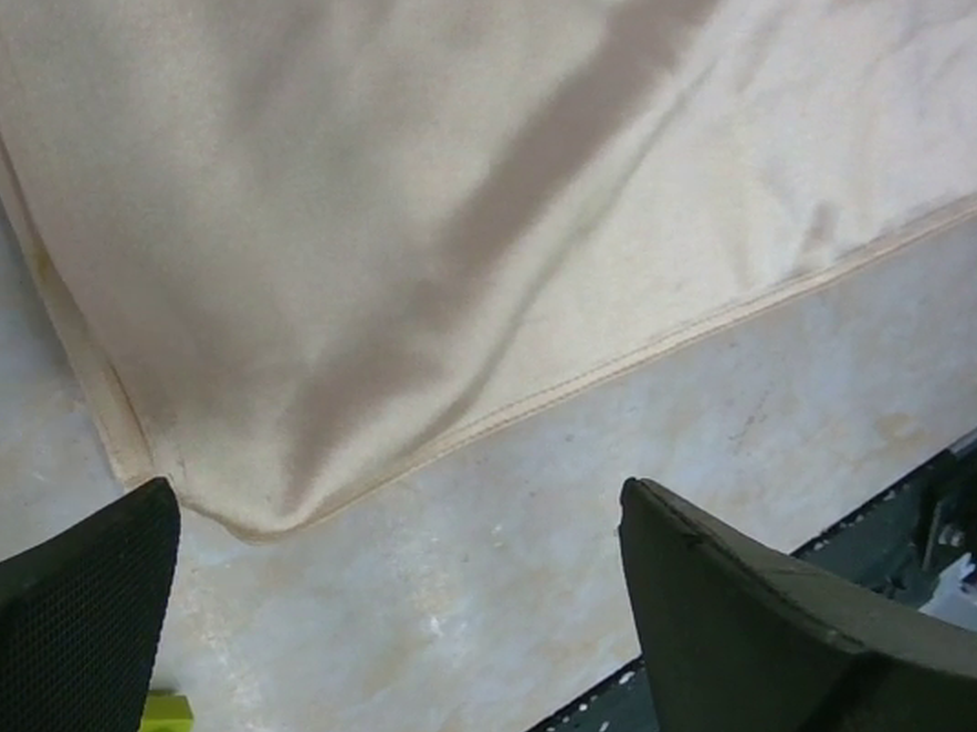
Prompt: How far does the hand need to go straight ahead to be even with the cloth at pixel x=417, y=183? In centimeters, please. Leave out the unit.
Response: 8.5

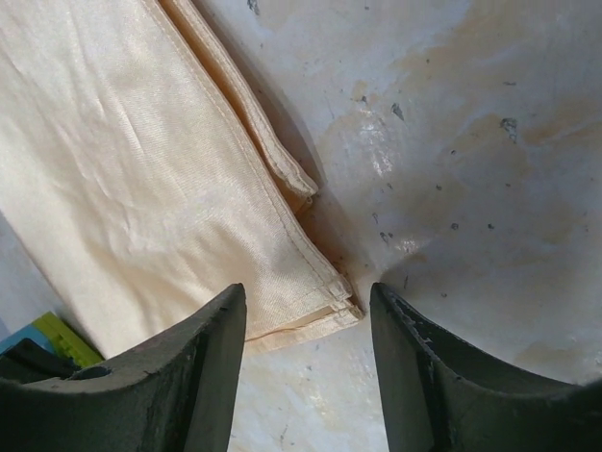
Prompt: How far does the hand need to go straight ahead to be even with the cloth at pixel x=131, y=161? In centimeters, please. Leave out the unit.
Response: 7.2

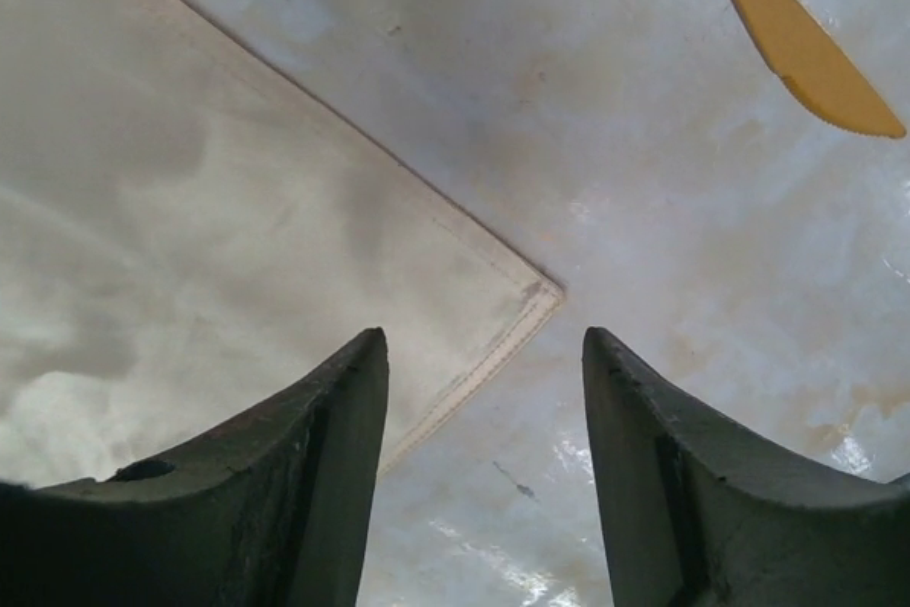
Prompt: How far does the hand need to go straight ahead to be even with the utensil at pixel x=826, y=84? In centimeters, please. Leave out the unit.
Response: 5.3

